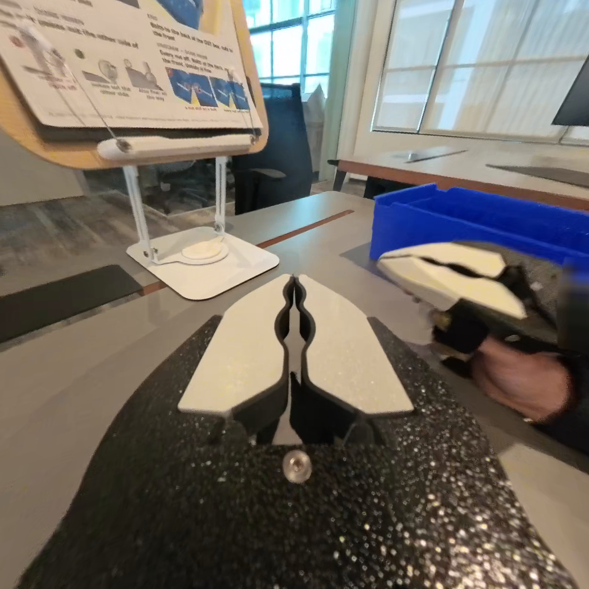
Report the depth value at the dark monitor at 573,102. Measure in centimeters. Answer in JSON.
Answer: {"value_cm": 174.1}
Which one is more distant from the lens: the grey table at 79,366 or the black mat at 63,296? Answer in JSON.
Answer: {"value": "black mat"}
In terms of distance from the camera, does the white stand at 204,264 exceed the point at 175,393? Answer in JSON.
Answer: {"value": true}
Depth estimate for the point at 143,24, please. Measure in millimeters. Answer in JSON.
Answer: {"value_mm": 259}
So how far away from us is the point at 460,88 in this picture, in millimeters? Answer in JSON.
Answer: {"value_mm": 3036}
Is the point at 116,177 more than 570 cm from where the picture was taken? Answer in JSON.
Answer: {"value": false}
